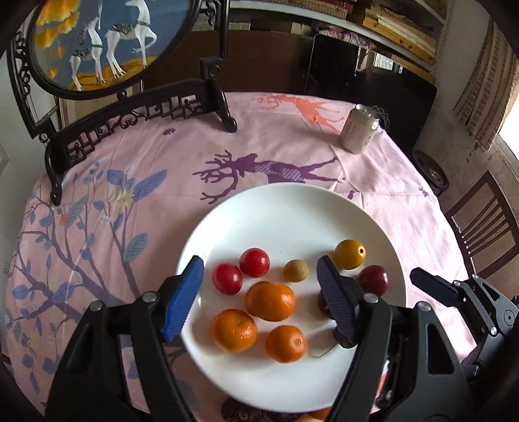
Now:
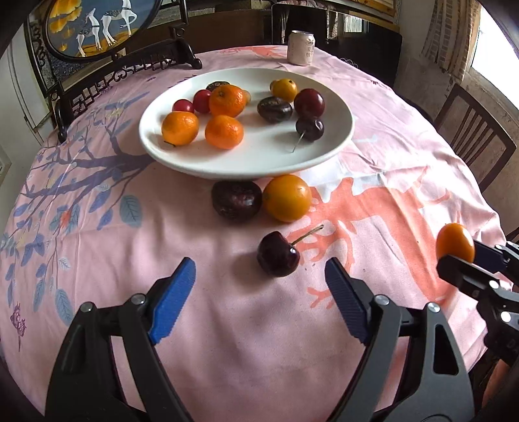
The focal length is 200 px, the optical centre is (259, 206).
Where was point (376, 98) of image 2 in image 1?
[424, 226]
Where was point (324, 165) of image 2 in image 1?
hidden
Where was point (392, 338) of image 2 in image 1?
on the gripper
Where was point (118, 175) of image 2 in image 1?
hidden
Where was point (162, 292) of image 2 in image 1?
on the gripper
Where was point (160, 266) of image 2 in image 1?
out of view
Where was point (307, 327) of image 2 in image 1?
out of view
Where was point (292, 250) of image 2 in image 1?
out of view
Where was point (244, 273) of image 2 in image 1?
out of view
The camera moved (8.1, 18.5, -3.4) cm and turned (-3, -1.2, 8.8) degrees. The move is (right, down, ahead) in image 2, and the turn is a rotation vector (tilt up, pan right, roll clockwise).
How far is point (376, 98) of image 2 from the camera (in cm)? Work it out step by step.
Same point in image 1: (424, 226)
Lens distortion: too large to triangulate
Estimated depth ~ 29.5 cm
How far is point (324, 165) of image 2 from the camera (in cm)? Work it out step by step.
Same point in image 1: hidden, so can't triangulate
Estimated depth ~ 19.2 cm
